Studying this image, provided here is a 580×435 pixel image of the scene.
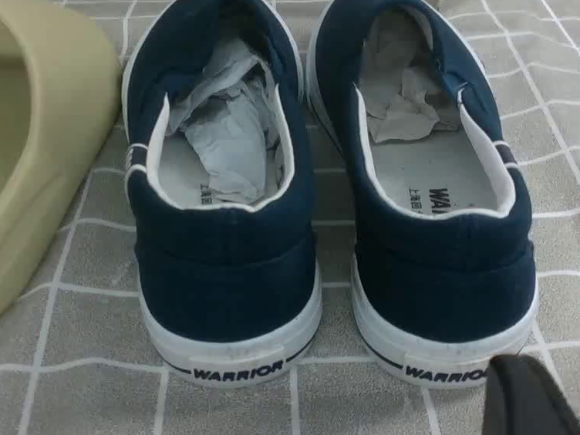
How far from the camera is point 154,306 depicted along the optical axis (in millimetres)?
246

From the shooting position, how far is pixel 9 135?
13.92 inches

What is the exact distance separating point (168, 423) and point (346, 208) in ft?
0.448

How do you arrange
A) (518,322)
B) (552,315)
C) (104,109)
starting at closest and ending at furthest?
(518,322), (552,315), (104,109)

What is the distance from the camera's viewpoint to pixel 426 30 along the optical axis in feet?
1.035

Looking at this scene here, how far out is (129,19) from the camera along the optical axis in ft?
1.581

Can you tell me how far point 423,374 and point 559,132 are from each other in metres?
0.182

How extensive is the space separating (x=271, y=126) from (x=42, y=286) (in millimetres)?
119

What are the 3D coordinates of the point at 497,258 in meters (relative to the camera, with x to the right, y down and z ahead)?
(0.065, 0.013, 0.216)

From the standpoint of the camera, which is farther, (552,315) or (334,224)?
(334,224)

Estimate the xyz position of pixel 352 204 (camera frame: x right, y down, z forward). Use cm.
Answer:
(3.0, -0.6, 33.7)

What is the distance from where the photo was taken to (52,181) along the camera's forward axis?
0.313m

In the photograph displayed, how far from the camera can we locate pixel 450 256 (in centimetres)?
21.5

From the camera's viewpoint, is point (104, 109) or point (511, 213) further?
point (104, 109)

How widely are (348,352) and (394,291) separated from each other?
0.144 feet

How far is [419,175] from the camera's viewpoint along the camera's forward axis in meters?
0.322

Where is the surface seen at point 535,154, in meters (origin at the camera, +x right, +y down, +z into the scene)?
(0.127, -0.032, 0.360)

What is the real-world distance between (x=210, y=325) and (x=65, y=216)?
124 mm

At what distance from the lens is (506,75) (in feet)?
1.359

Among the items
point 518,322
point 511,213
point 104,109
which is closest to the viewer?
point 511,213

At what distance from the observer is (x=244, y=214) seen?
0.697ft

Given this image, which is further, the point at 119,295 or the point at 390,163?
the point at 390,163

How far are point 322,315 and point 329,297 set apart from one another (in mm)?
11
